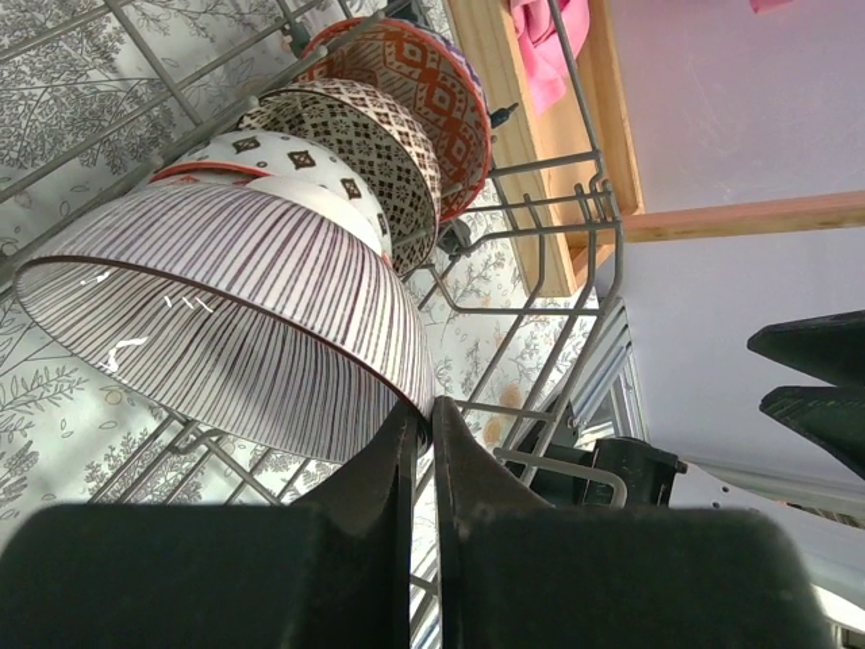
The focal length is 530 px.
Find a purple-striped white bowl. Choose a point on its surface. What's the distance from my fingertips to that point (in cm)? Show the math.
Where the fingertips would meet: pixel (422, 398), depth ≈ 14.9 cm
Purple-striped white bowl: pixel (203, 321), depth ≈ 17.1 cm
Ahead = object depth - fingertip depth = 17.1 - 14.9 = 2.2 cm
Right of the fingertips ≈ -7.3 cm
Down from the fingertips ≈ -2.2 cm
Straight-line distance = √(ahead² + right² + down²) = √(2.2² + (-7.3)² + (-2.2)²) = 7.9 cm
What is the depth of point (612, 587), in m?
0.030
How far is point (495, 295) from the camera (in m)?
0.525
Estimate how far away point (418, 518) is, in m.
0.113
